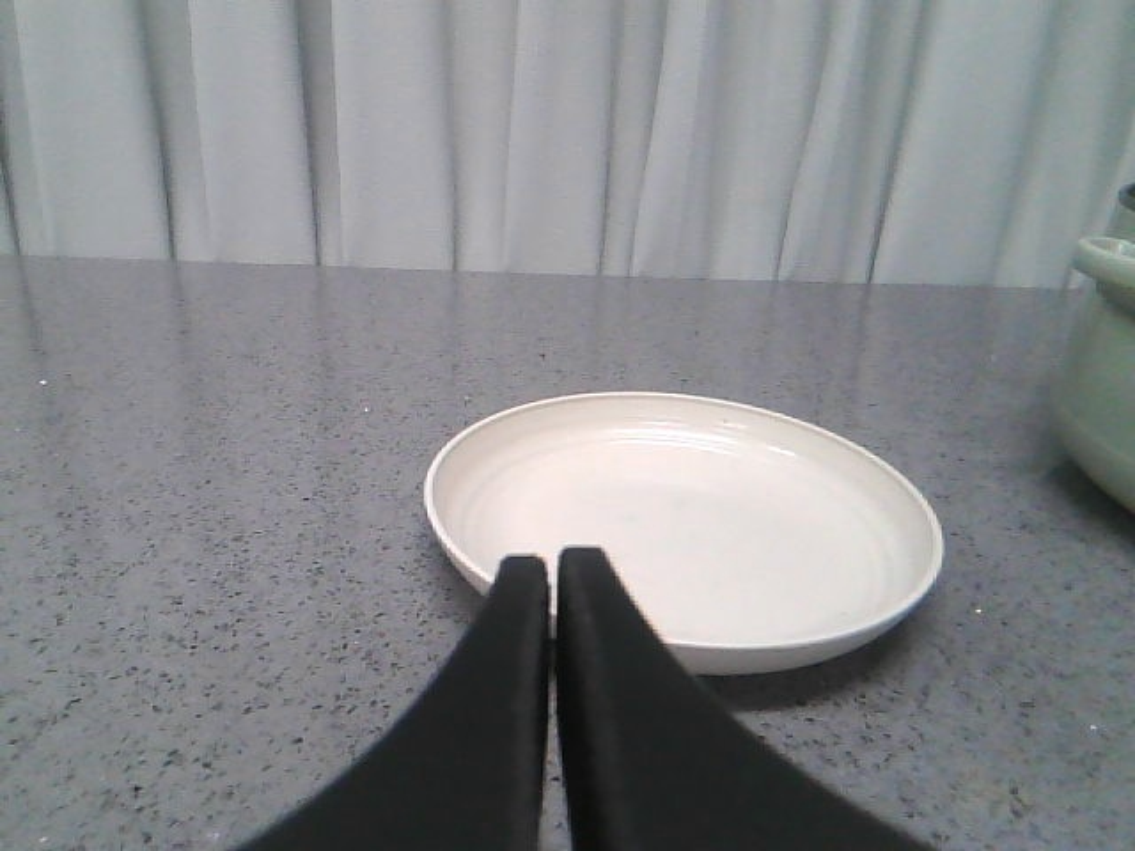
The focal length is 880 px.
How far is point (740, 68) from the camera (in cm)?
73.1
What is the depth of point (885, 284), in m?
0.790
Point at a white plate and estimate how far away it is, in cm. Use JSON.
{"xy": [683, 522], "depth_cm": 36.9}
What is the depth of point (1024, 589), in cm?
34.4
